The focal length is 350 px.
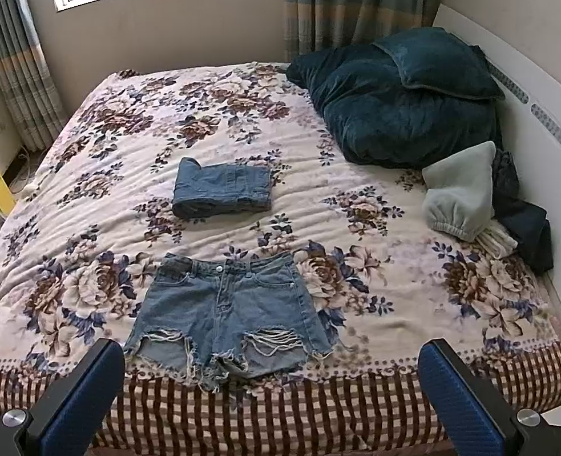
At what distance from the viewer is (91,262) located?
96.9cm

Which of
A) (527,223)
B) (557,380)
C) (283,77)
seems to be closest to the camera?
(557,380)

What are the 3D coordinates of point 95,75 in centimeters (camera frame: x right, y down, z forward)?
(-127.7, -107.5, 204.3)

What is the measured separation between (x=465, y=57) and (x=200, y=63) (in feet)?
5.27

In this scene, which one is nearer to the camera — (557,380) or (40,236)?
(557,380)

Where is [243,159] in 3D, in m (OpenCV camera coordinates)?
(-0.136, -0.253, 1.287)

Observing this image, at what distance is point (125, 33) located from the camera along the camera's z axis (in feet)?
6.12

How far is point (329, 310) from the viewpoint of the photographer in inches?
34.69

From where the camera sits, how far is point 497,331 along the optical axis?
0.82 meters

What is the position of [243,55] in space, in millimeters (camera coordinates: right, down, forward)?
(-226, -1101, 2058)

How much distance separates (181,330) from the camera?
82.3cm

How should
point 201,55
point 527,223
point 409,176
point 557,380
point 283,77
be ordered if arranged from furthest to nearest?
1. point 201,55
2. point 283,77
3. point 409,176
4. point 527,223
5. point 557,380

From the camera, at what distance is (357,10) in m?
1.77

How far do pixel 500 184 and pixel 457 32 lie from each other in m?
1.03

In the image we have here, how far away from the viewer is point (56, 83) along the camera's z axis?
203.3 cm

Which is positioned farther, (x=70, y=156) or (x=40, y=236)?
(x=70, y=156)

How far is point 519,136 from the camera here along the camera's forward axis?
113.5 centimetres

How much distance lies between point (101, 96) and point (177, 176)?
106.2cm

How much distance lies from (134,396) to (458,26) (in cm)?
211.1

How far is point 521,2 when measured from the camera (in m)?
0.97

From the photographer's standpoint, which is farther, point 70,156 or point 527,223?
point 70,156

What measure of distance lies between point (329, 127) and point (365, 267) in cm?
65.8

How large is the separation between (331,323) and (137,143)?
3.527ft
